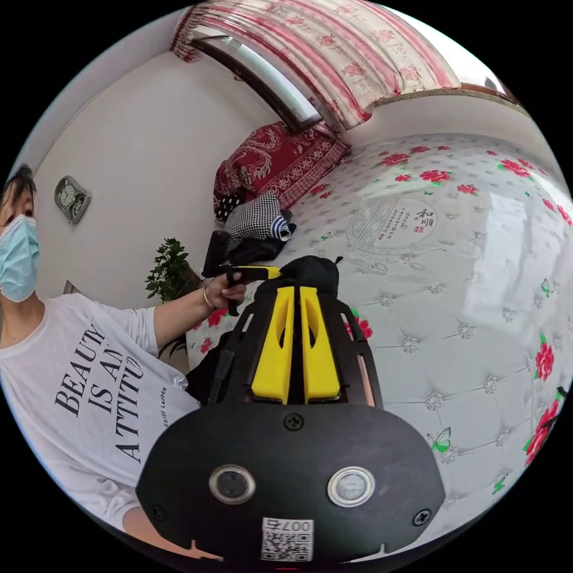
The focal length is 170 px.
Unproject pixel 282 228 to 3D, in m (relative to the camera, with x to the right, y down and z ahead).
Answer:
(-0.034, -0.360, 0.886)

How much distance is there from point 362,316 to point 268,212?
2.411ft

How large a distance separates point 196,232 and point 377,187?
1.75 meters

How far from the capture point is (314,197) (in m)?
1.18

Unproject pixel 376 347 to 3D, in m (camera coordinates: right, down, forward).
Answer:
(0.226, 0.138, 0.383)

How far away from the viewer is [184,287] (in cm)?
119.6

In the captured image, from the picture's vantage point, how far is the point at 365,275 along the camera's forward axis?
0.53 meters

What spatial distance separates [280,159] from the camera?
119.7 centimetres

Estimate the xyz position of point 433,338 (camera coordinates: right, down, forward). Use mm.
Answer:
(346, 106, 303)

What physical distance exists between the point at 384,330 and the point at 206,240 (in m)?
1.89

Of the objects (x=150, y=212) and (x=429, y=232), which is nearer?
(x=429, y=232)

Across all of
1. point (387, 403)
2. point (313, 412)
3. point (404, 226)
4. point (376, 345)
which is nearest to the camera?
point (313, 412)

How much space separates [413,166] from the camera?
2.245ft

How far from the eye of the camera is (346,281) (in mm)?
567

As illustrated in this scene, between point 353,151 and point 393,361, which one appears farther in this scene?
point 353,151

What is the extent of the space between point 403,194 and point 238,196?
1286 millimetres

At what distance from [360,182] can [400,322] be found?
3.304 ft

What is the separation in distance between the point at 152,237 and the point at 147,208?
336 millimetres

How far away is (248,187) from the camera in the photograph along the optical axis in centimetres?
121.3

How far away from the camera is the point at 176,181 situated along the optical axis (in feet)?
4.34

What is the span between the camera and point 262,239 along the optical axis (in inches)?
35.51

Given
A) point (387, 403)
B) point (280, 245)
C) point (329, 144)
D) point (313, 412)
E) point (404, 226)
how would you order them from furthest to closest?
1. point (329, 144)
2. point (280, 245)
3. point (404, 226)
4. point (387, 403)
5. point (313, 412)

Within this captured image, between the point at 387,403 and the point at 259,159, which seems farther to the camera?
the point at 259,159
